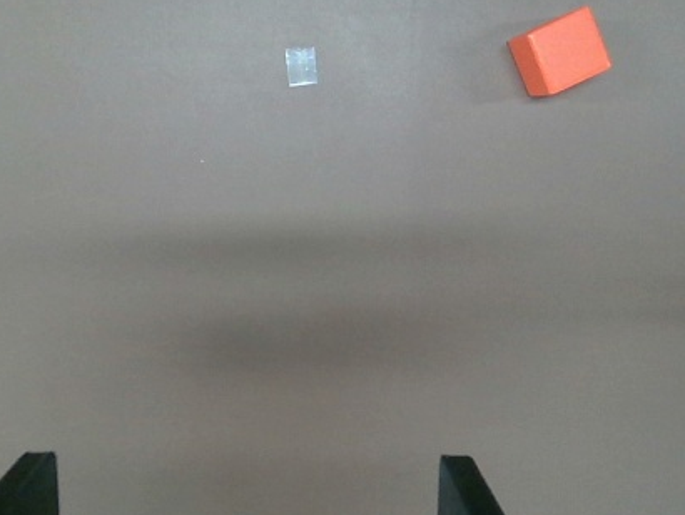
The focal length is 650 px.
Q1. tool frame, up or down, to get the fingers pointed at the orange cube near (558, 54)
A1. up

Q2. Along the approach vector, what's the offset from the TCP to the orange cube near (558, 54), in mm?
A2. about 327 millimeters

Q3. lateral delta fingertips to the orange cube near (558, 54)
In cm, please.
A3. right 20.7 centimeters

